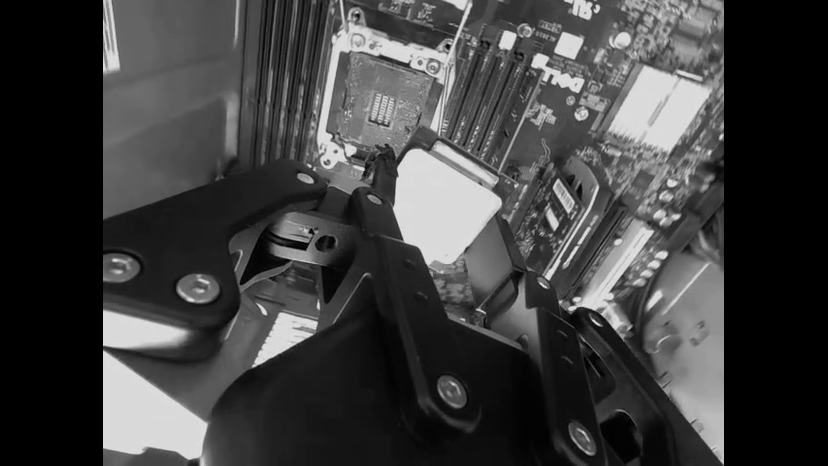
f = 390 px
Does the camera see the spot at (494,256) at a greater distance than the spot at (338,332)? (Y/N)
Y
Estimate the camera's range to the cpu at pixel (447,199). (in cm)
15.2
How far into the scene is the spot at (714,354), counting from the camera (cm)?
24.4
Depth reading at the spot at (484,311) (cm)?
13.6
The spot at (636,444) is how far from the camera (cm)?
9.2
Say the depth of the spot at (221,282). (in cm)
6.7
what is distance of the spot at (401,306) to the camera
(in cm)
7.6
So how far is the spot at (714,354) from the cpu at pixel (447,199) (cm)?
22.2
